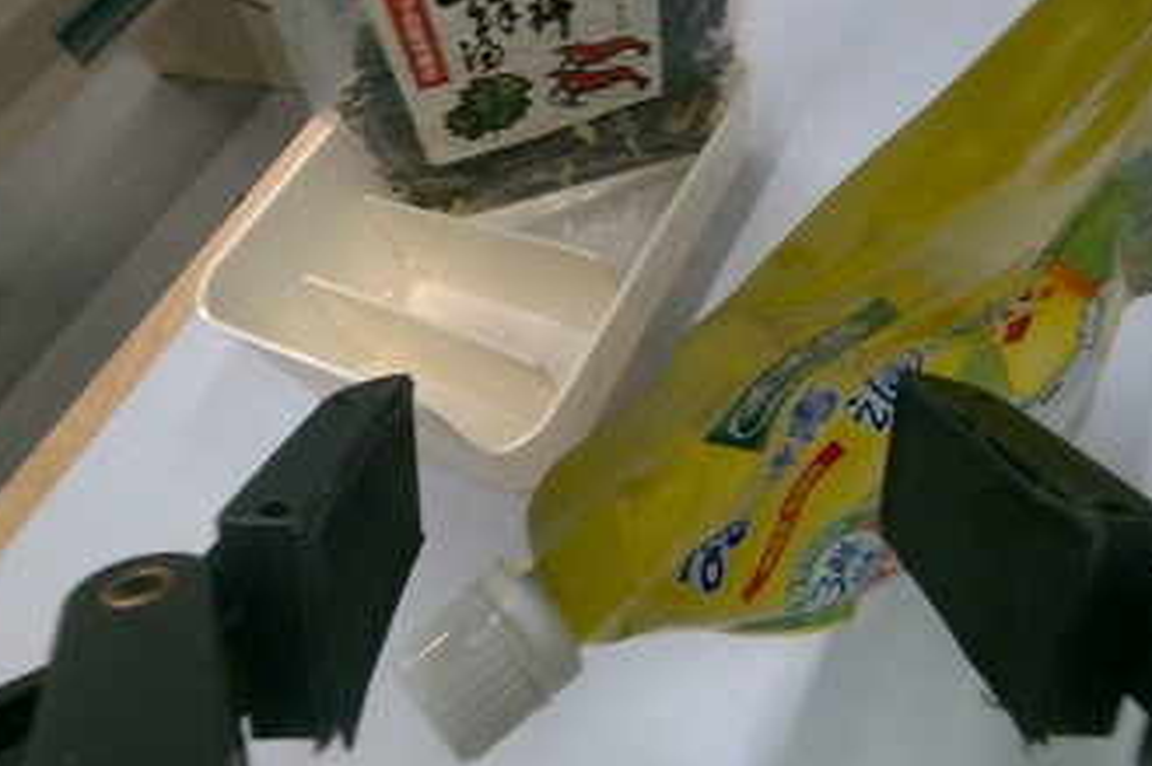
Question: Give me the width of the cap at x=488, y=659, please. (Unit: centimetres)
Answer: 2.1 centimetres.

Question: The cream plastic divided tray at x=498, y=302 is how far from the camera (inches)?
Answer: 14.1 inches.

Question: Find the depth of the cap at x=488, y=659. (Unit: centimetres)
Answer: 10.2 centimetres.

